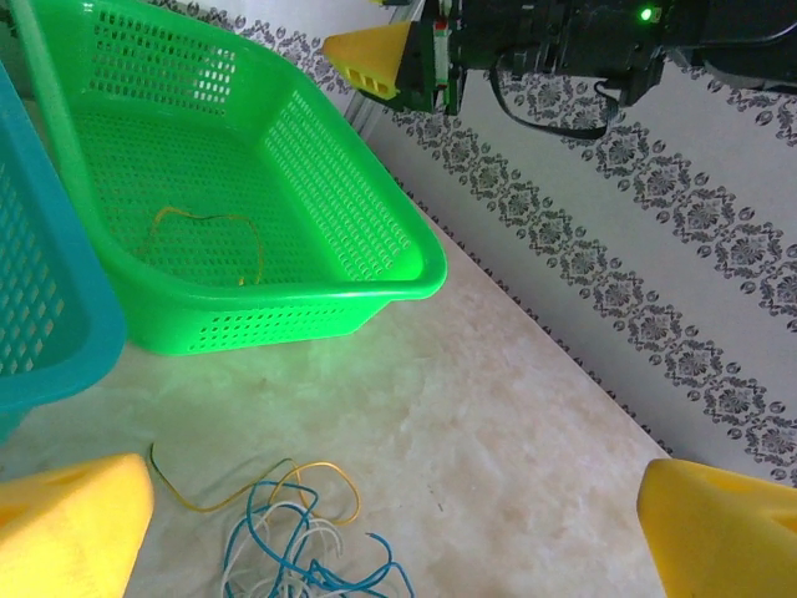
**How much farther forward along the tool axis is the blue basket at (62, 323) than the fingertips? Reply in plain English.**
112 mm from the fingertips.

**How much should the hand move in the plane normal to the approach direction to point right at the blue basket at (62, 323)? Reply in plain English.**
You'd move 141 mm left and 27 mm down.

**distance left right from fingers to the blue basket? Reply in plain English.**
For the blue basket: 141 mm left.

